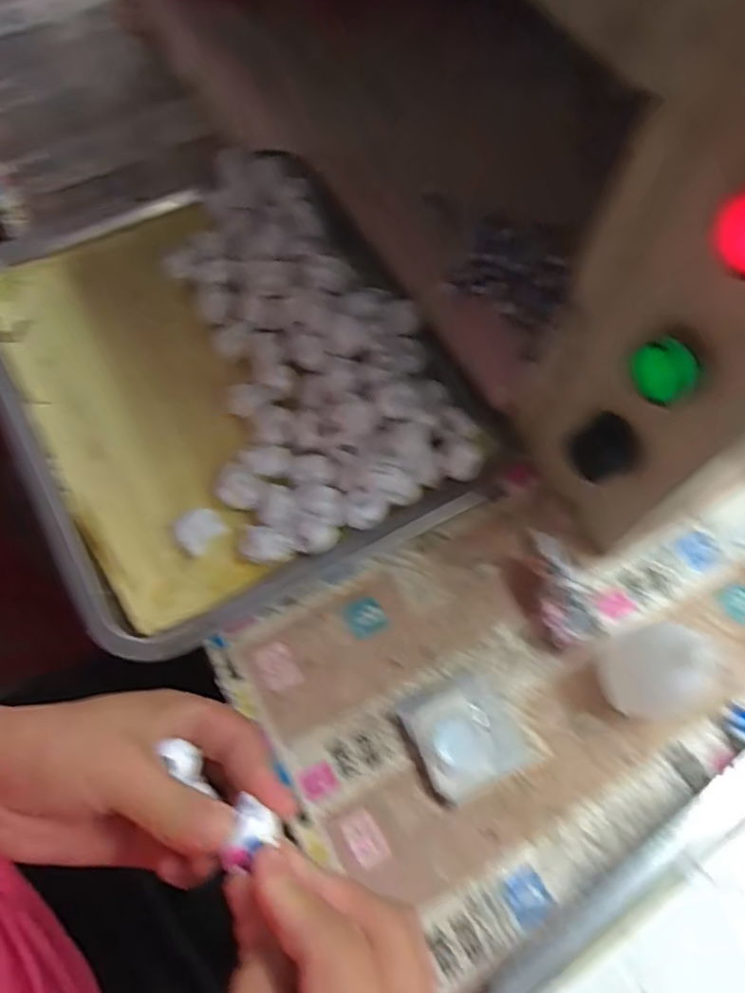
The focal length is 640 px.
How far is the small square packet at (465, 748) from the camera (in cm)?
32.7
